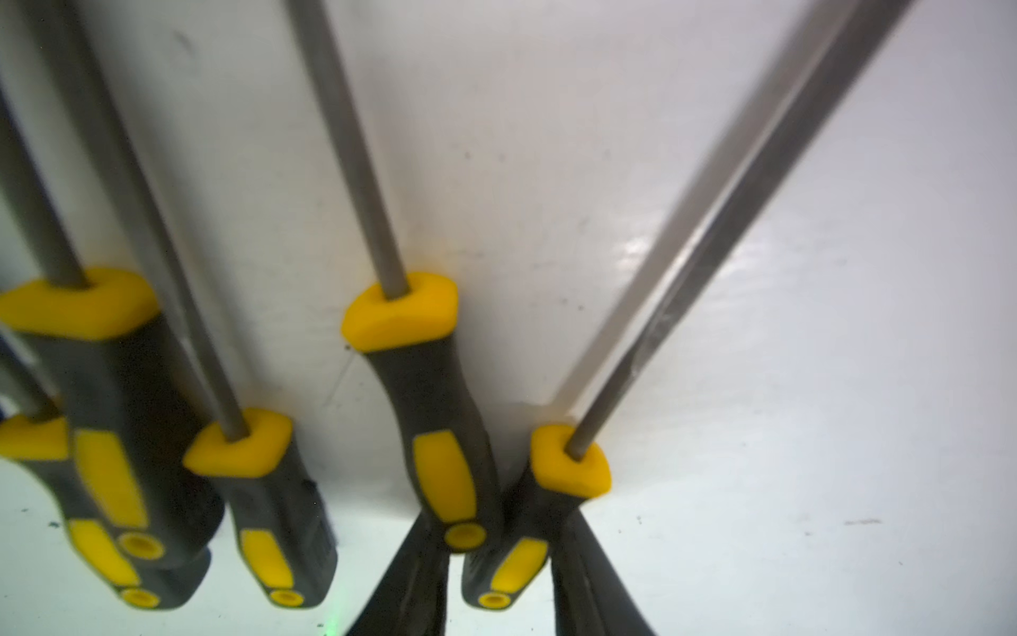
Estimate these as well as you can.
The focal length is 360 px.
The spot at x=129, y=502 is 0.016 meters above the work surface.
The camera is 0.049 meters above the work surface.
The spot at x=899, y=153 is 0.000 meters above the work surface.
